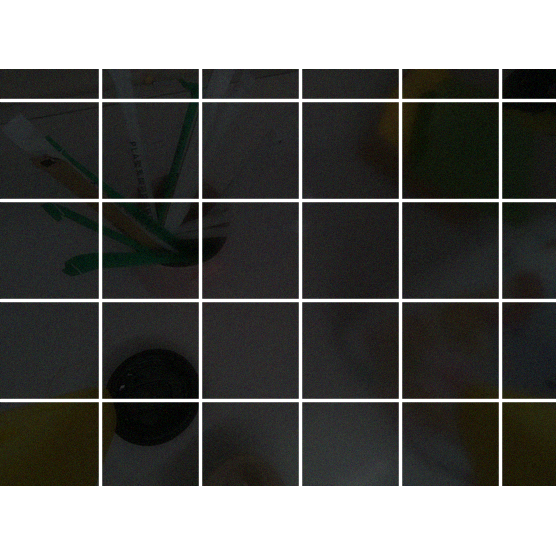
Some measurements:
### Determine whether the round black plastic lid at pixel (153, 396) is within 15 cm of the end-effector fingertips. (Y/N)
N.

